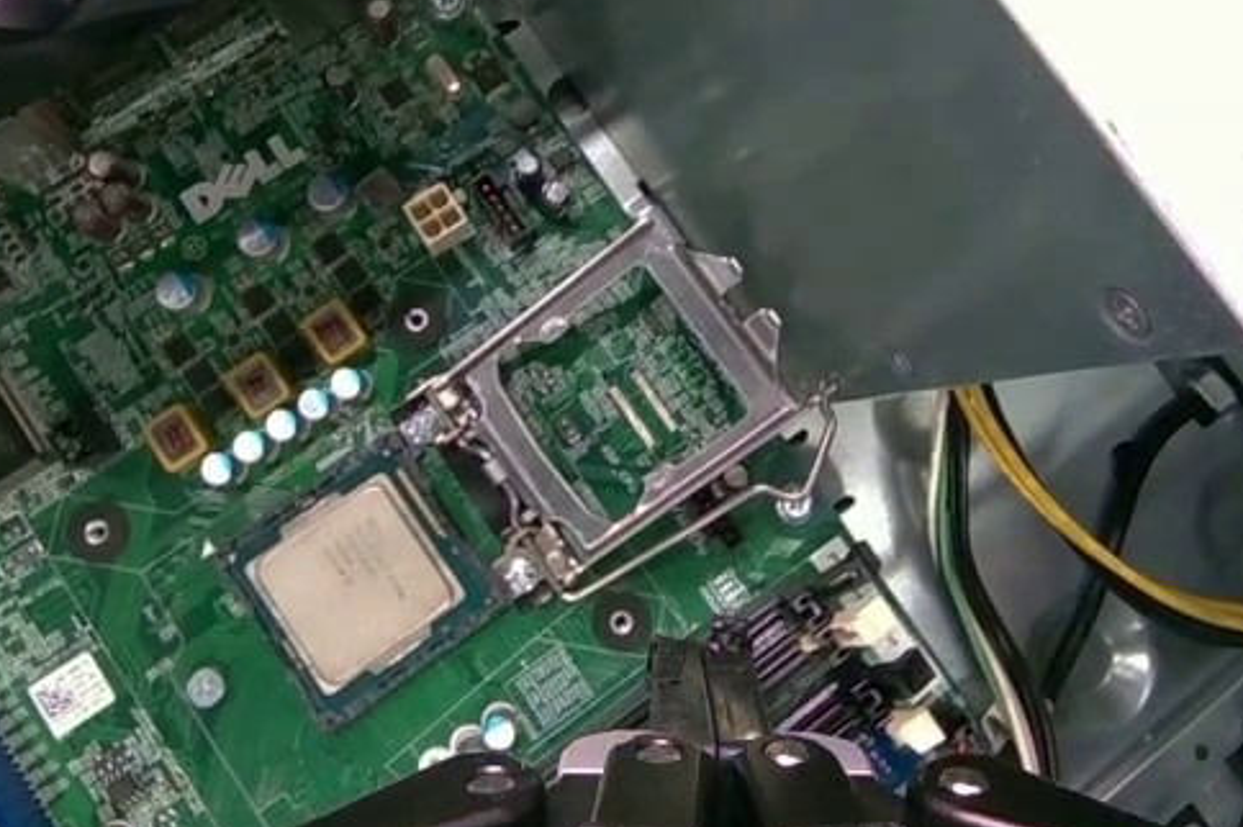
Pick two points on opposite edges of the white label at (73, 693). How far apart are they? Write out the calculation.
Physical size ~ 1.3 cm
Edge pixels: (43, 713), (101, 676)
Size in the image = sqrt((101 - 43)**2 + (713 - 676)**2) = 69 px
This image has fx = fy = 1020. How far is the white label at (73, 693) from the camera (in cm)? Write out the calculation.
Distance = focal length * physical size / size in the image = 1020 * 1.3 / 69 = 19.2 cm
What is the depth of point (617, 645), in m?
0.21
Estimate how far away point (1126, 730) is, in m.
0.22
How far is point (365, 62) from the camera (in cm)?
22.3
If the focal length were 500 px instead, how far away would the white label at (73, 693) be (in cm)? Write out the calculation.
Distance = focal length * physical size / size in the image = 500 * 1.3 / 69 = 9.4 cm
